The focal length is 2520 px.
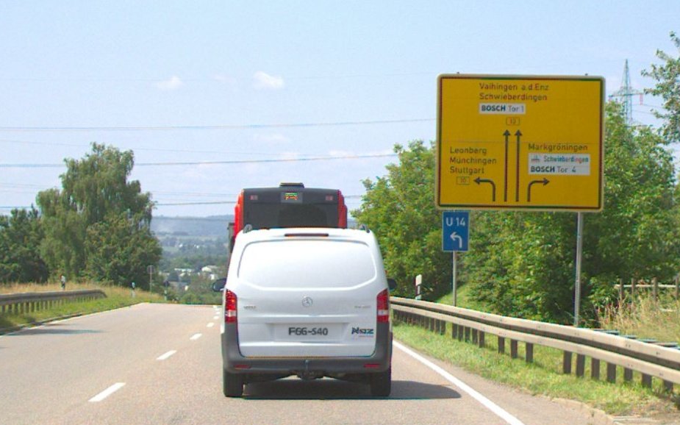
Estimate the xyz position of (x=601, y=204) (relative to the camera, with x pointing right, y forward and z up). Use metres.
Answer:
(5.88, 56.47, 0.18)

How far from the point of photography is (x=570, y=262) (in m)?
64.8

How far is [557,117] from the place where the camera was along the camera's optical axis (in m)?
56.5

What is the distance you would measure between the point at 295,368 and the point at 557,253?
37.9 metres

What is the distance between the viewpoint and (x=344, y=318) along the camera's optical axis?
26.4 m

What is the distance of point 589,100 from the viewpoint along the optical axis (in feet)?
185

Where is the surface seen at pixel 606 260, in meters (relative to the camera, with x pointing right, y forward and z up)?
(6.87, 64.76, -1.23)

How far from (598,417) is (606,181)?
32365mm

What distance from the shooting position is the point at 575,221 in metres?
67.1

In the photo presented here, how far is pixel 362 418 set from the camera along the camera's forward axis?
2408 centimetres

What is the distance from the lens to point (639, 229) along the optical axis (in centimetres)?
6444

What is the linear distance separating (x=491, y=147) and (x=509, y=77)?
160 cm

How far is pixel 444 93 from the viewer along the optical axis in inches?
2212

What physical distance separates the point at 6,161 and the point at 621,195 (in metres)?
28.2

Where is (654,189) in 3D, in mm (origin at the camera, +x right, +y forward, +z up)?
(8085, 64716, 594)

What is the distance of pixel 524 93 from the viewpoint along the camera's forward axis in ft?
185
